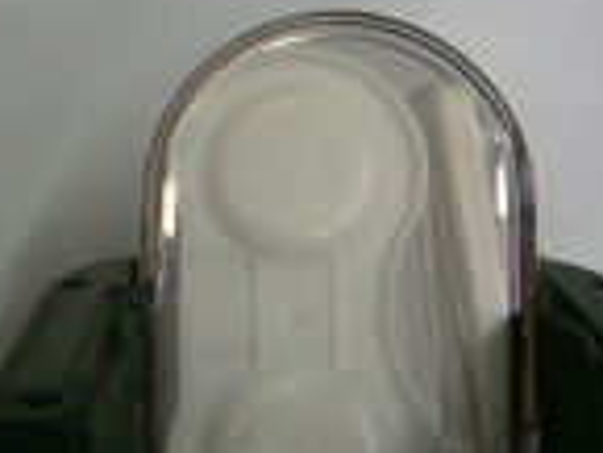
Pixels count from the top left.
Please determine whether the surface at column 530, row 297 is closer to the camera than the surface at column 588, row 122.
Yes.

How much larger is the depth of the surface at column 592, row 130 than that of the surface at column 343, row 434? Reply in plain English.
Along the optical axis, the surface at column 592, row 130 is offset behind the surface at column 343, row 434 by 8.7 centimeters.

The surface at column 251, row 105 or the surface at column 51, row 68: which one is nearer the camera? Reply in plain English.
Between the surface at column 251, row 105 and the surface at column 51, row 68, the lens is nearest to the surface at column 251, row 105.

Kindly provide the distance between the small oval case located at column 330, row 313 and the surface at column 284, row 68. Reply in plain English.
distance from the small oval case located at column 330, row 313 to the surface at column 284, row 68 is roughly 2.3 centimeters

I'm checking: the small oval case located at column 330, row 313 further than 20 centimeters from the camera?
No.

